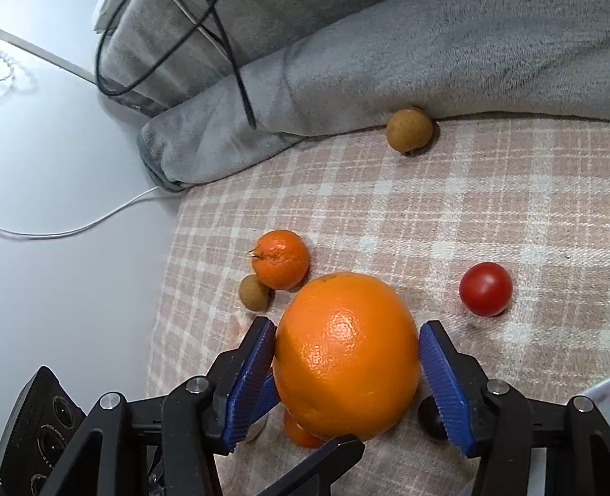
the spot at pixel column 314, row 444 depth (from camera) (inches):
6.0
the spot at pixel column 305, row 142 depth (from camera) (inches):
10.1
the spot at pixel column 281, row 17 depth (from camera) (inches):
7.2
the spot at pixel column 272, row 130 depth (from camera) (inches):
9.9
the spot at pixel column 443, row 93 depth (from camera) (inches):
5.7
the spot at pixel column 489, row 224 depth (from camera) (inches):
5.5
